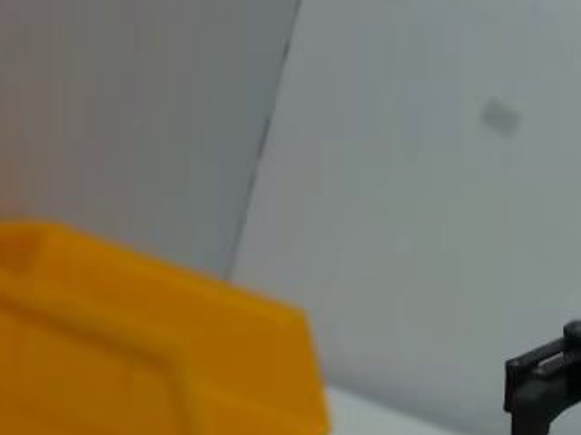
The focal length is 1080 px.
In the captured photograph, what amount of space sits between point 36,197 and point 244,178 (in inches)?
11.40

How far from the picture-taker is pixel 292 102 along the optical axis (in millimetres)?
933

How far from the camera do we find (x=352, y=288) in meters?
0.919

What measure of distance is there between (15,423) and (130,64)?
278mm

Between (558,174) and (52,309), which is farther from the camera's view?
(558,174)

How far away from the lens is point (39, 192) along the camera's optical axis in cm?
67.2

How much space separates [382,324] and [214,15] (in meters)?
0.294

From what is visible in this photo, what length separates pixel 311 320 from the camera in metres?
0.933

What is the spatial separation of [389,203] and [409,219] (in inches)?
0.85

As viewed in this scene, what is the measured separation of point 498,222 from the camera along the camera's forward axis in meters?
0.875

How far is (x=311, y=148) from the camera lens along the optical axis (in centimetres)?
92.9

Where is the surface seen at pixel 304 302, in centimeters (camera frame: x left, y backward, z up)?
(-1.2, -93.4, -7.4)

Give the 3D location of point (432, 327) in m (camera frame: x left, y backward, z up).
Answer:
(-0.118, -0.895, -0.092)

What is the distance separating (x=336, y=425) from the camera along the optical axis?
2.660 ft

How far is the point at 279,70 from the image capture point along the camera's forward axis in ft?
3.067

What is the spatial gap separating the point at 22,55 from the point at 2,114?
3.5 centimetres

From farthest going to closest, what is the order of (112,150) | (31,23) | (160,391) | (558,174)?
(558,174), (112,150), (31,23), (160,391)

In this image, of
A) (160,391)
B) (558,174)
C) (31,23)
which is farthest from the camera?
(558,174)

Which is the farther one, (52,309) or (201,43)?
(201,43)

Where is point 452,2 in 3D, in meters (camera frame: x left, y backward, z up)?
(-0.132, -0.883, 0.176)

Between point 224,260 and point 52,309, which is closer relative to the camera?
point 52,309

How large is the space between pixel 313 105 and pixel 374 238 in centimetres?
12.6

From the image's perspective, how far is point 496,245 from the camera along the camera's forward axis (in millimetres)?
875
